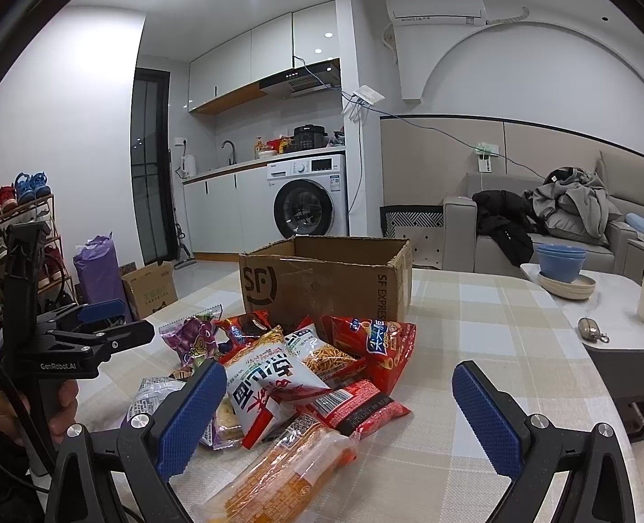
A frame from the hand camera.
Query: Is the spot at (156, 209) farther from the camera than the spot at (394, 295), or is it the other way around?
Result: The spot at (156, 209).
Query: Is the spot at (168, 281) farther from the camera than the spot at (382, 116), or is it the other way around?
Result: The spot at (382, 116).
Query: Is the spot at (300, 290) farther from the camera than the spot at (161, 190), or is it the other way around?
Result: The spot at (161, 190).
Query: How far does the spot at (287, 195) lie from the point of view of this shot?
Result: 219 centimetres.
Query: Distance, the spot at (382, 116) to the spot at (300, 290)?
Result: 243 centimetres.
